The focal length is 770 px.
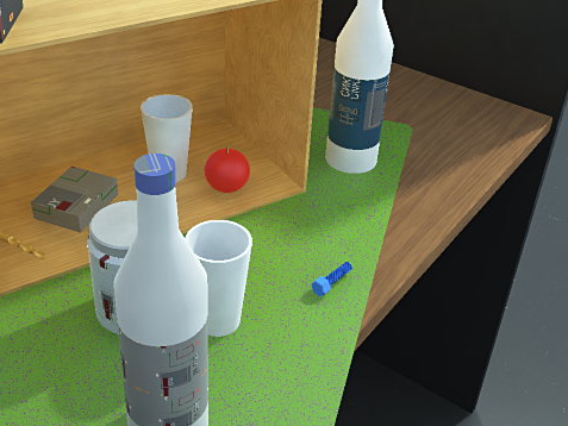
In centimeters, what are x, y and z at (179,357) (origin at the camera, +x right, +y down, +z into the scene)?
(-8.6, 11.9, 63.8)

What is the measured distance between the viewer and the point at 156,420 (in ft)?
2.23

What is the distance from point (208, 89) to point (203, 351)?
0.58 meters

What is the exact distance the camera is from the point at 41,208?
959mm

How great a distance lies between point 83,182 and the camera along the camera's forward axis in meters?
1.00

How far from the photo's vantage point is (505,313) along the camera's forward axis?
1.97 metres

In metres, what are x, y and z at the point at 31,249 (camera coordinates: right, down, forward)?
(-0.300, 0.043, 0.917)

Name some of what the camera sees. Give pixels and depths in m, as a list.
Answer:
- bolt (328, 281): 0.892 m
- bottle (361, 77): 1.011 m

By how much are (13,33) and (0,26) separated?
0.03 metres

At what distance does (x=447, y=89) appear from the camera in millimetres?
1325

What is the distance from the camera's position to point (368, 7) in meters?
0.97

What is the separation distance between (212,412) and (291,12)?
19.22 inches

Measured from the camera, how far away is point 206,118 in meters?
1.18

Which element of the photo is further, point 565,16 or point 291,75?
point 565,16

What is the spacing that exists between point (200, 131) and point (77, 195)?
0.25m

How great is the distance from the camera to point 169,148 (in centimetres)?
101.2

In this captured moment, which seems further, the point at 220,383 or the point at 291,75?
the point at 291,75
